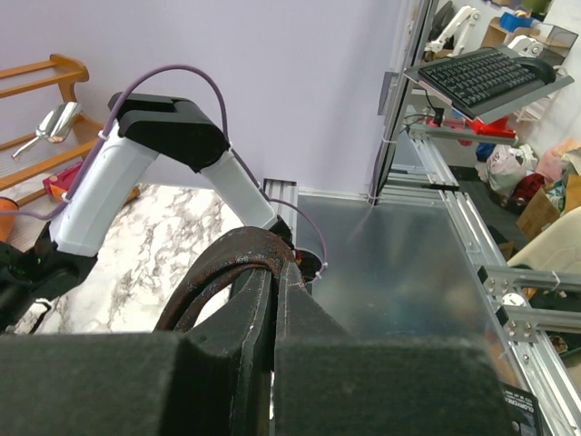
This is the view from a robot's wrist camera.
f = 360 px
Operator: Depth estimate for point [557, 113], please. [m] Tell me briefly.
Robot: Approximately 2.60 meters.
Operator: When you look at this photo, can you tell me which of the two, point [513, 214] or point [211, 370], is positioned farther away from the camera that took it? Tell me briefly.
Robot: I think point [513, 214].
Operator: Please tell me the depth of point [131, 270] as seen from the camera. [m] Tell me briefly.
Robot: It's 0.72 meters away.
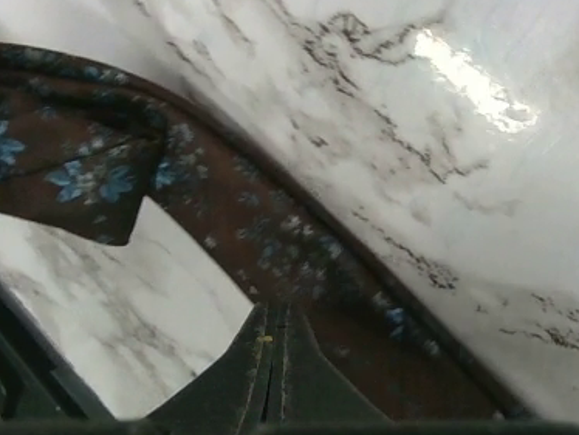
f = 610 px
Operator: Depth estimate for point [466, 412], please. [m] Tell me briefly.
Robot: Approximately 0.15 meters.
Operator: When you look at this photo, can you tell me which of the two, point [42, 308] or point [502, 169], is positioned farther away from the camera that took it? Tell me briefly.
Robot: I think point [42, 308].
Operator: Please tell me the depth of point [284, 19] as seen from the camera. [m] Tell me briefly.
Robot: It's 0.15 meters away.
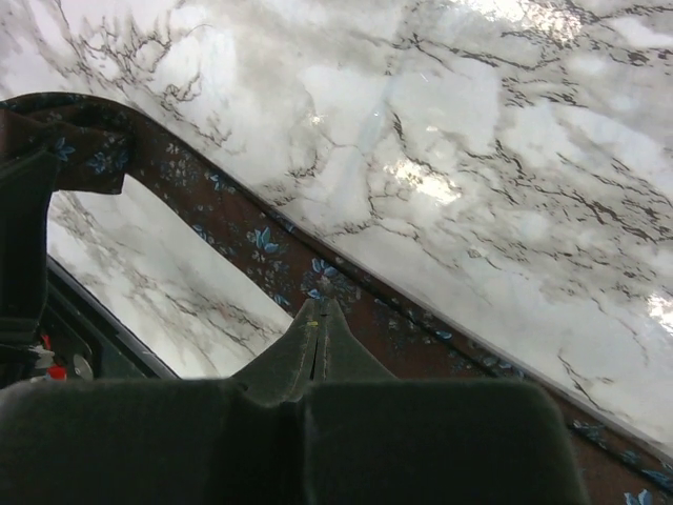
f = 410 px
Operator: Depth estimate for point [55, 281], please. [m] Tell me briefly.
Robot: Approximately 0.37 meters.
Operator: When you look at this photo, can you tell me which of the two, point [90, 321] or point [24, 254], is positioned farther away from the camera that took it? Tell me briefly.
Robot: I think point [90, 321].
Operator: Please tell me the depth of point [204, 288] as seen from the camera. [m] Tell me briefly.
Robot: It's 0.26 meters away.
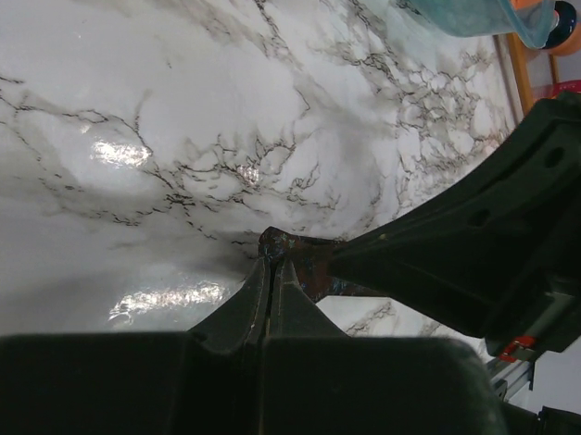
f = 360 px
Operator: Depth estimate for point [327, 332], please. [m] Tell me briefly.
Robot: Approximately 0.08 meters.
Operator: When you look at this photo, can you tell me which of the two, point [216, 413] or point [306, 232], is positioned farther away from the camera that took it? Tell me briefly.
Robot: I think point [306, 232].
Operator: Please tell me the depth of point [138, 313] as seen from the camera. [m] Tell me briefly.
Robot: It's 0.16 meters away.
